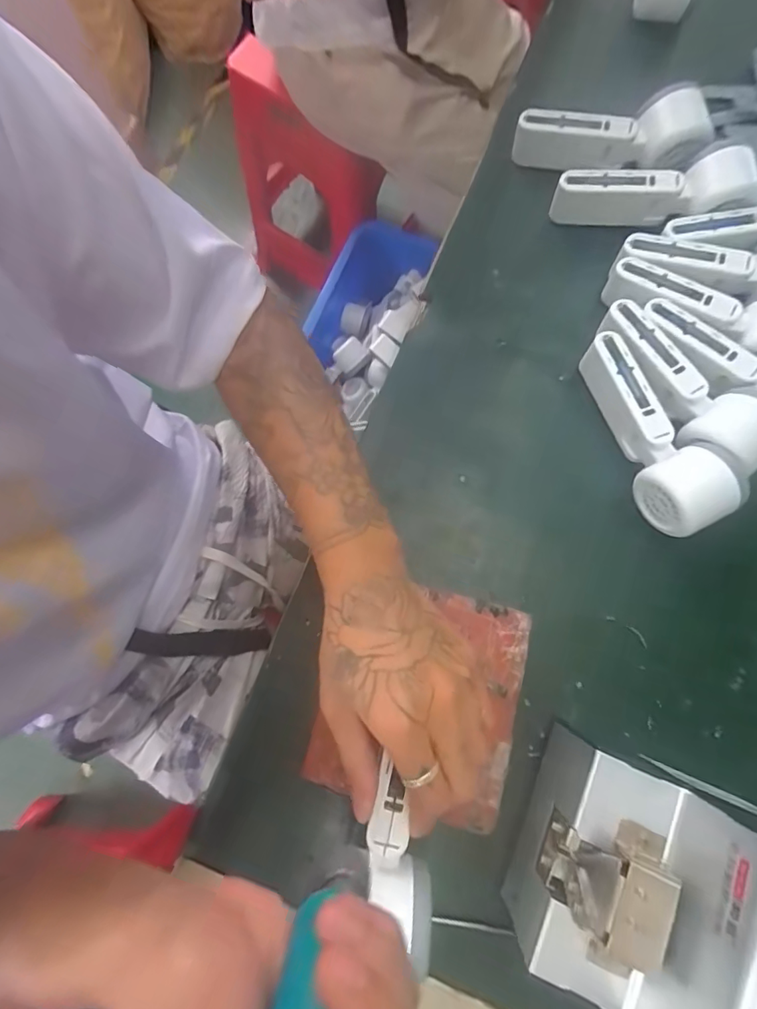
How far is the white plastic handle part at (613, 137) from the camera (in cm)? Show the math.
Edge pixels: (511, 153), (711, 120)
Physical span: about 17.9 cm
Span in pixels = sqrt((711 - 511)^2 + (153 - 120)^2) = 203 px
Focal length: about 480 px
Depth = focal length * physical span / span in pixels = 480 * 17.9 / 203 = 42.3 cm
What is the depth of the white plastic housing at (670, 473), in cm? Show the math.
Edge pixels: (580, 360), (720, 520)
Physical span: about 16.5 cm
Span in pixels = sqrt((720 - 580)^2 + (520 - 360)^2) = 213 px
Depth = focal length * physical span / span in pixels = 480 * 16.5 / 213 = 37.2 cm
